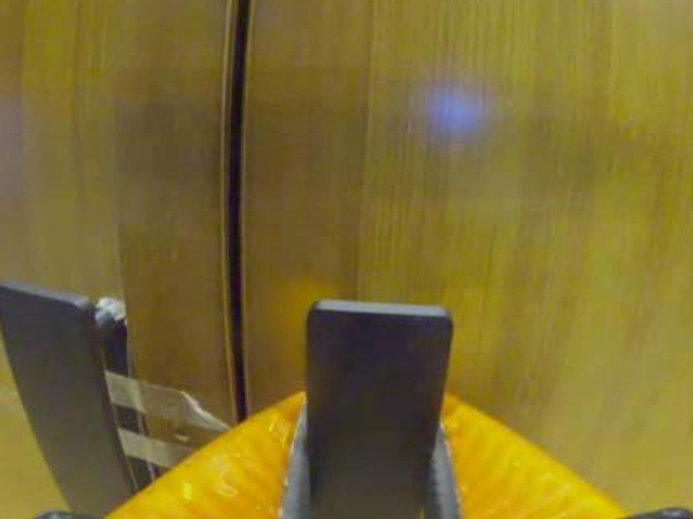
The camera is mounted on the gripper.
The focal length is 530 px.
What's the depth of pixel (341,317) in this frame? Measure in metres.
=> 0.111 m
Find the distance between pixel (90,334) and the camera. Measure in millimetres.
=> 110 mm
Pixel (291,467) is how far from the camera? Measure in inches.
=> 4.4 in
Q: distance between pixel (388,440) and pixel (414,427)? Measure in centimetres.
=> 0.7 cm
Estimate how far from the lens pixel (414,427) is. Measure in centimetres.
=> 11.9 cm
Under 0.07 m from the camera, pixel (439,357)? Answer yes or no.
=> no
